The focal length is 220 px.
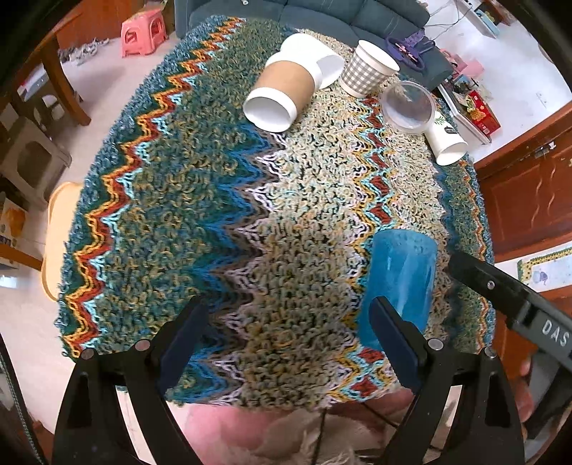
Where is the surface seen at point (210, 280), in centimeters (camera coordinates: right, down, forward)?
(-6.1, 3.3, 16.6)

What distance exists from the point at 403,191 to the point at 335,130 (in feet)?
0.383

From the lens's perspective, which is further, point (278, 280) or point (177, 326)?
point (278, 280)

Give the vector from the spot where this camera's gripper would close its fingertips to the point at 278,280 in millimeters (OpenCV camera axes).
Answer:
(-7, 0, 49)

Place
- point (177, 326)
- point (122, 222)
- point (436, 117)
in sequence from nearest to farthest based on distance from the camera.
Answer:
point (177, 326), point (122, 222), point (436, 117)

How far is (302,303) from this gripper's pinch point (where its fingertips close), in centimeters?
5.7

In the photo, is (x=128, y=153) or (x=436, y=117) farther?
(x=436, y=117)

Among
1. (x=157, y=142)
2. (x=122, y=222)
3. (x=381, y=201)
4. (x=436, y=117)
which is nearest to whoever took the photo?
(x=122, y=222)

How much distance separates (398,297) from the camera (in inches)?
5.68

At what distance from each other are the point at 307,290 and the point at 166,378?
0.459 ft

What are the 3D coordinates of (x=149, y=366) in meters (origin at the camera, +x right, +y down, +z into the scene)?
(-0.051, 0.047, 0.060)

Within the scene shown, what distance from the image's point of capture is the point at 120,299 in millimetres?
138

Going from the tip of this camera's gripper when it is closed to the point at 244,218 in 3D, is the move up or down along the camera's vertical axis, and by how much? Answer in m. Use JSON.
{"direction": "up", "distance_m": 0.053}

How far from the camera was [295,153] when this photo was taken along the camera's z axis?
8.52 inches

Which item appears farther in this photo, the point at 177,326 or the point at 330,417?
the point at 330,417

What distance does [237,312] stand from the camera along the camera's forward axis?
0.166 meters

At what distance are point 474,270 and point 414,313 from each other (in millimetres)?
59

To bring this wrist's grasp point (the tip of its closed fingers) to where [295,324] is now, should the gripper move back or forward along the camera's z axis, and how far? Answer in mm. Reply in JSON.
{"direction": "forward", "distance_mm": 44}

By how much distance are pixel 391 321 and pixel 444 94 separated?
194.3cm

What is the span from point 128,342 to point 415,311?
0.752 feet

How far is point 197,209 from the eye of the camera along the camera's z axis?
0.175 metres

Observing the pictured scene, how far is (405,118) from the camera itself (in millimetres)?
294

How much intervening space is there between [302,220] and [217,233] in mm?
78

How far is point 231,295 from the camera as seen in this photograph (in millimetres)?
168

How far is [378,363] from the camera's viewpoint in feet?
0.605

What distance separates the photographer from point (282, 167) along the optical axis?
8.19 inches

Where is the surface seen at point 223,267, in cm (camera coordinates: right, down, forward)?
(-5.1, 2.3, 17.2)
